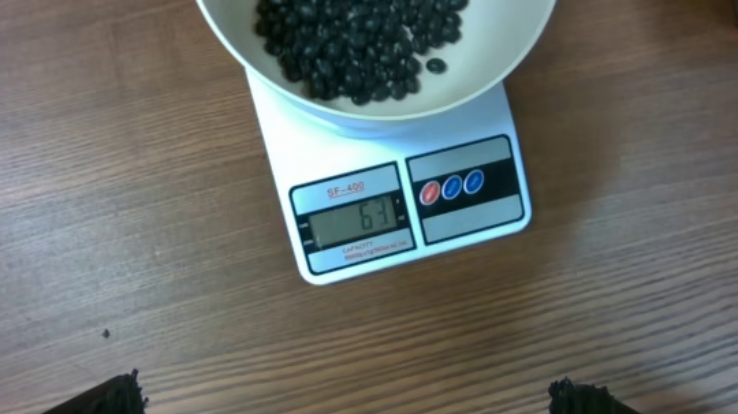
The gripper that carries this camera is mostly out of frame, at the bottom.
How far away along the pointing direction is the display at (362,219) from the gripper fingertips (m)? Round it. Approx. 0.18 m.
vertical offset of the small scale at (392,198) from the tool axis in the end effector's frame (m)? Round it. Down by 0.02 m.
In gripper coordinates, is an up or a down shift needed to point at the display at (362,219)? Down.
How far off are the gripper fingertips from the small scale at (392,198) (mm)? 188 mm.
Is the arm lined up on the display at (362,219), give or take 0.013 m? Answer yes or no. no
